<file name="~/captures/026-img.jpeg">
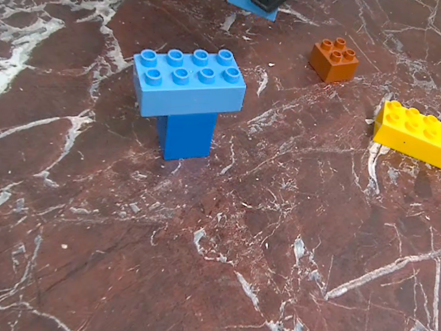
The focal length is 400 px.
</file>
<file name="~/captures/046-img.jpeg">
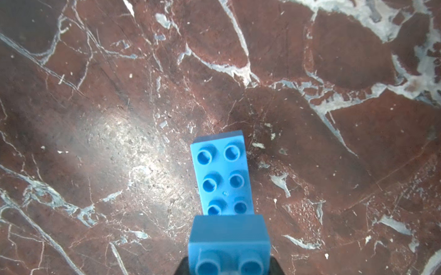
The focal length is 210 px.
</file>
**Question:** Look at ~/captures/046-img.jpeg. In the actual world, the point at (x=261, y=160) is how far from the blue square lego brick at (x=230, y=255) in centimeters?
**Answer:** 11.0

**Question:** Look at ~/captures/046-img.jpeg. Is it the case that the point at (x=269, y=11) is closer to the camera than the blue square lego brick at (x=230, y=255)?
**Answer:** no

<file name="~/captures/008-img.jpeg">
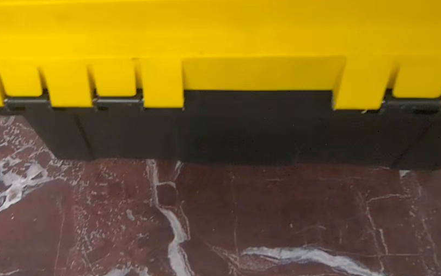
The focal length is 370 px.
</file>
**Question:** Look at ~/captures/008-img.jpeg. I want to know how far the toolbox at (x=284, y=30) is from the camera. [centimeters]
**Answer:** 18.5

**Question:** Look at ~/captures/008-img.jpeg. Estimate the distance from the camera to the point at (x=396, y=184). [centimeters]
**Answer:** 33.7

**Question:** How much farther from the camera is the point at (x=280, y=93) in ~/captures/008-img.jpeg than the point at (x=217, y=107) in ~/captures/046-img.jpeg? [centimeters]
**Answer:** 3.5

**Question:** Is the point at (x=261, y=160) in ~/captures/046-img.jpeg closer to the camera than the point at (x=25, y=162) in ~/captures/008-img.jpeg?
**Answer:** yes

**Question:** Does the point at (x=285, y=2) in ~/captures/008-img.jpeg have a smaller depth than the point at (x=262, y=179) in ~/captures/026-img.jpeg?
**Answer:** yes

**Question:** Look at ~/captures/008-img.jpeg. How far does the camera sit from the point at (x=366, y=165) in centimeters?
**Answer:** 34.1

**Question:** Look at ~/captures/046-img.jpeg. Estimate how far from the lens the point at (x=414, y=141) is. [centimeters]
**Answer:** 16.8

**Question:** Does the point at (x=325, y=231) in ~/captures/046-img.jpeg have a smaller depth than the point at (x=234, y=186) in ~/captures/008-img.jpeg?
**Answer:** yes

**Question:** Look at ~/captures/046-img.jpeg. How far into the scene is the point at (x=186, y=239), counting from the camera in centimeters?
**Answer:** 19.8

